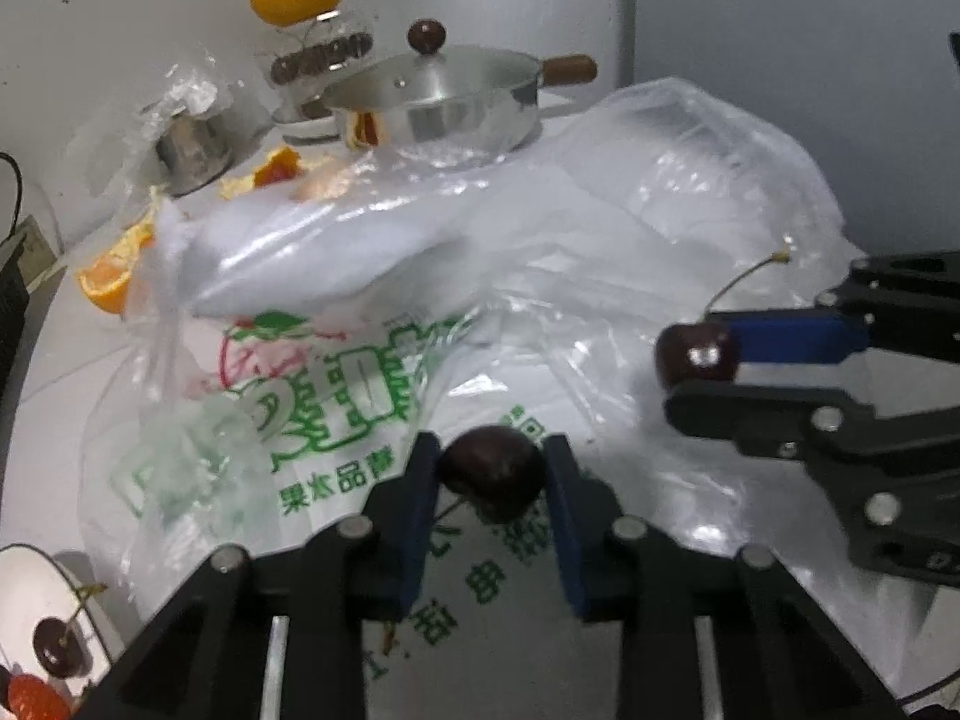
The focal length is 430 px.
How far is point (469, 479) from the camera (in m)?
0.107
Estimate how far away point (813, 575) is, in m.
0.105
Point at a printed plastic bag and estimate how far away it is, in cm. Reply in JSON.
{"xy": [323, 393], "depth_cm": 16.9}
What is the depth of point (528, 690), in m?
0.097
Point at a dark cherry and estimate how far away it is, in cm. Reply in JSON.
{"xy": [492, 474], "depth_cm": 10.6}
